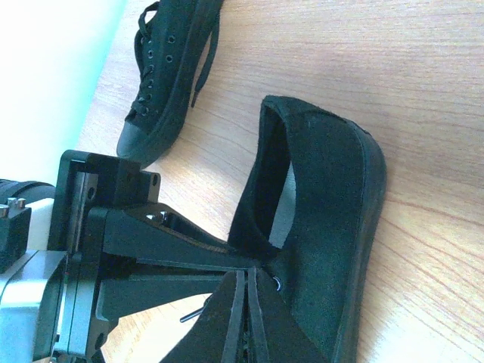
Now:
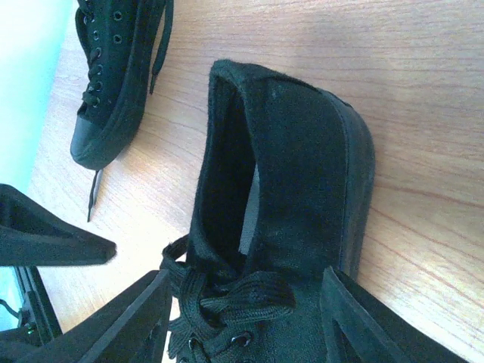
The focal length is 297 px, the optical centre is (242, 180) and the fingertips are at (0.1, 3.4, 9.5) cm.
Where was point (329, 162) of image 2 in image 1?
[350, 177]
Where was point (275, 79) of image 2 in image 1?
[311, 112]
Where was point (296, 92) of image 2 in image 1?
[326, 122]
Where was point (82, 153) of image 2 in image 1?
[128, 154]
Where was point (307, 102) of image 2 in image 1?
[335, 130]
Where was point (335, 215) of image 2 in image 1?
[352, 219]
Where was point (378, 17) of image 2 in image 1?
[397, 64]
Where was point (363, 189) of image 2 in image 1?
[375, 200]
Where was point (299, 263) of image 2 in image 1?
[323, 254]
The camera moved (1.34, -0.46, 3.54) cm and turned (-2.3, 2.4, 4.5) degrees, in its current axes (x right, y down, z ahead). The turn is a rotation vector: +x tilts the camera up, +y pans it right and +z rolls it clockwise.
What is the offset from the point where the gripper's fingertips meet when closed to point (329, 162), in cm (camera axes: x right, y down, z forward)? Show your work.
In image 1: (350, 177)
Lens distortion: small
Corrected for the turn = (350, 177) rotated by (2.3, -2.4, -4.5) degrees = (335, 157)
Parallax in x = 335 - 329 = 6 px, too small to triangulate
Estimated depth ≈ 11.7 cm
Right of the camera = (x - centre x) × depth / focal length = (329 - 242) × 11.7 / 297 = 3.4 cm
Down from the camera = (y - centre y) × depth / focal length = (162 - 180) × 11.7 / 297 = -0.7 cm
From the fingertips = (right, down, depth) - fingertips = (3.4, -0.7, 11.7) - (0.1, 3.4, 9.5) = (3.3, -4.1, 2.2) cm
Between the fingers? no
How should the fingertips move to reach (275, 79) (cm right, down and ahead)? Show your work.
In image 1: (311, 112)
Lens distortion: small
Corrected for the turn = (311, 112) rotated by (2.3, -2.4, -4.5) degrees = (293, 95)
Parallax in x = 293 - 275 = 18 px
Pixels from centre = 293 - 242 = 51 px
Depth = (focal length × move right - pixels from centre × move ahead) / parallax = (297 × 1.34 - 51 × 3.54) / 18 = (397.98 - 180.54) / 18 = 217.44 / 18 = 12.1 cm
Right of the camera = (x - centre x) × depth / focal length = (275 - 242) × 12.1 / 297 = 1.3 cm
Down from the camera = (y - centre y) × depth / focal length = (79 - 180) × 12.1 / 297 = -4.1 cm
From the fingertips = (right, down, depth) - fingertips = (1.3, -4.1, 12.1) - (0.1, 3.4, 9.5) = (1.2, -7.5, 2.6) cm
Between the fingers? no
